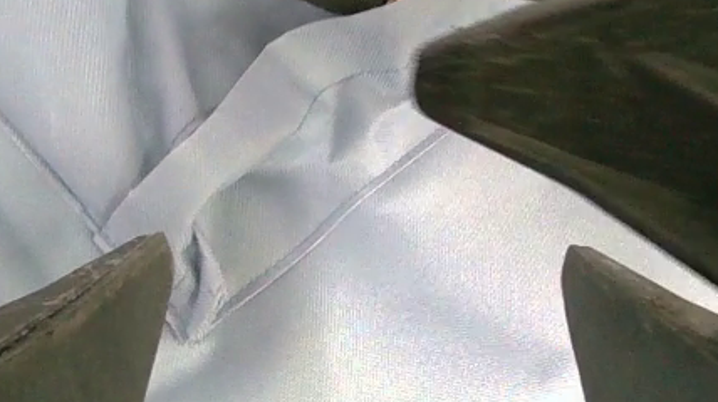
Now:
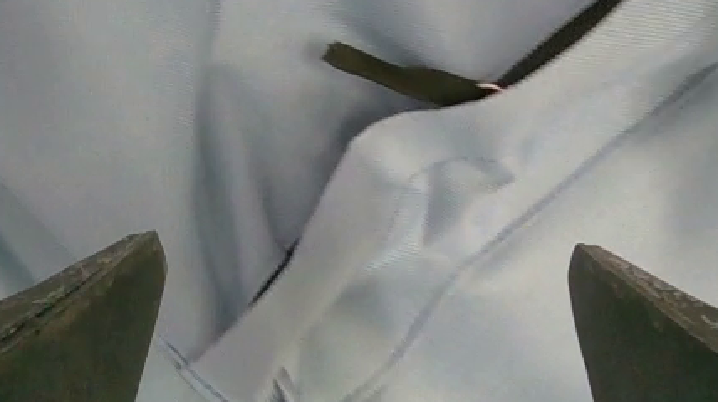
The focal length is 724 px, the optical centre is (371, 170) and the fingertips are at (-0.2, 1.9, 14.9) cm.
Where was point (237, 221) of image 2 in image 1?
[161, 86]
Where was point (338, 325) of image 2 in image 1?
[256, 199]
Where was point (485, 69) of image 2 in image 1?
out of view
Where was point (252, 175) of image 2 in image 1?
[175, 55]
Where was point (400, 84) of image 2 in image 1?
out of view
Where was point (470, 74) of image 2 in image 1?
out of view
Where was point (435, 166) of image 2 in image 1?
[343, 81]
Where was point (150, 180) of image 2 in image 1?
[78, 43]
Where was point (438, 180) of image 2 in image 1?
[346, 93]
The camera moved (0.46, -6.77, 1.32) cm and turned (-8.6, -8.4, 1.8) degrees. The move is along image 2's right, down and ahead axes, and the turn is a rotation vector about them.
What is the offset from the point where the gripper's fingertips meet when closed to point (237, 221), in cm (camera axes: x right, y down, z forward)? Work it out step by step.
Match in image 1: (161, 86)
Lens distortion: small
Without the rotation = (161, 86) rotated by (8.6, 8.4, -1.8) degrees = (264, -18)
Disparity in y = -18 - 221 = -239 px
Pixels from centre = -18 - 170 = -188 px
Depth = (focal length × move down - pixels from centre × move ahead) / disparity = (724 × (-6.77) - (-188) × 1.32) / (-239) = (-4901.48 - (-248.16)) / (-239) = -4653.32 / (-239) = 19.5 cm
Right of the camera = (x - centre x) × depth / focal length = (237 - 371) × 19.5 / 724 = -3.6 cm
Down from the camera = (y - centre y) × depth / focal length = (221 - 170) × 19.5 / 724 = 1.4 cm
From the fingertips = (right, down, depth) - fingertips = (-3.6, 1.4, 19.5) - (-0.2, 1.9, 14.9) = (-3.4, -0.5, 4.6) cm
Is that point where the fingertips would close? no
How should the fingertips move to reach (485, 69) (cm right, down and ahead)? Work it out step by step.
Match in image 1: out of view, so can't triangulate
Estimated depth ≈ 21.4 cm
Right of the camera = (x - centre x) × depth / focal length = (485 - 371) × 21.4 / 724 = 3.4 cm
Down from the camera = (y - centre y) × depth / focal length = (69 - 170) × 21.4 / 724 = -3.0 cm
From the fingertips = (right, down, depth) - fingertips = (3.4, -3.0, 21.4) - (-0.2, 1.9, 14.9) = (3.6, -4.9, 6.5) cm
Is that point where the fingertips would close? no
